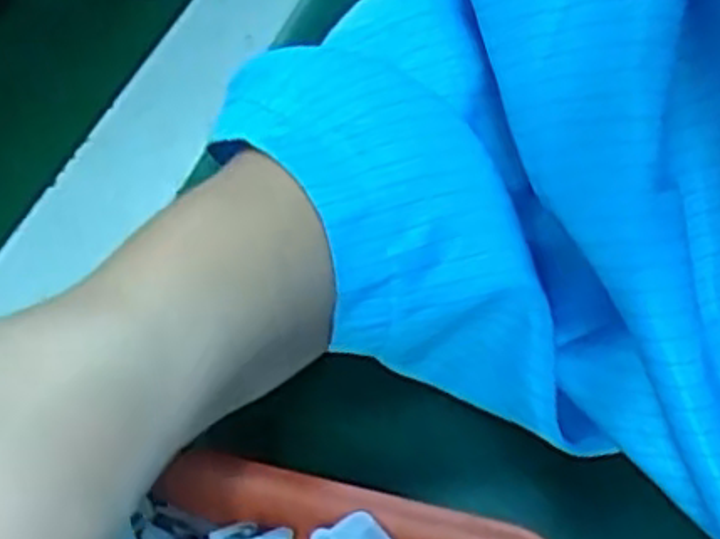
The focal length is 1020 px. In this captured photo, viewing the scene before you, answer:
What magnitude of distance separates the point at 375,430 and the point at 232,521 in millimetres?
54

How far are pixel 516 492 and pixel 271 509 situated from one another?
0.228 ft

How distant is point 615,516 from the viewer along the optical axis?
27.0cm

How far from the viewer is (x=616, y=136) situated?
0.23 metres

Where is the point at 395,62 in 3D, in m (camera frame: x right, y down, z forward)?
(0.009, -0.053, 0.264)

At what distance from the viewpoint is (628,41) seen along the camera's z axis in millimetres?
226

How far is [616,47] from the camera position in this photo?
0.23 m

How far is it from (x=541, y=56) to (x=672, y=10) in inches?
1.15

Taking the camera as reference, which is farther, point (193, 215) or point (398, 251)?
point (398, 251)

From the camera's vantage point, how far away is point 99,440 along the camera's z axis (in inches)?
6.63

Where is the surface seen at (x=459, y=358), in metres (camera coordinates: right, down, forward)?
(0.027, 0.024, 0.278)

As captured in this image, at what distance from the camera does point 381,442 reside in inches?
11.43

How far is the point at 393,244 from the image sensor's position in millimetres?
237

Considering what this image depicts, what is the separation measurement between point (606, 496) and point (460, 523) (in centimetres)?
4.9

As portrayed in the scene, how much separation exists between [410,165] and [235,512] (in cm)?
9.8

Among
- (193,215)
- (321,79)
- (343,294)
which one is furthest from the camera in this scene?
(321,79)

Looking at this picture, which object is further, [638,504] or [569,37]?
[638,504]

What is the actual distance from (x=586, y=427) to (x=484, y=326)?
0.04 metres

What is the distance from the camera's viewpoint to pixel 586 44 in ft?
0.75

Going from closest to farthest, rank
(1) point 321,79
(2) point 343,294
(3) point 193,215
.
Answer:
1. (3) point 193,215
2. (2) point 343,294
3. (1) point 321,79

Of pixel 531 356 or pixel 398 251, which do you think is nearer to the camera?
pixel 398 251

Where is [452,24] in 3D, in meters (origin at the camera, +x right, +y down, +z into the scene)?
(0.025, -0.066, 0.276)

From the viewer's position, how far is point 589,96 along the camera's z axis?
0.745 feet
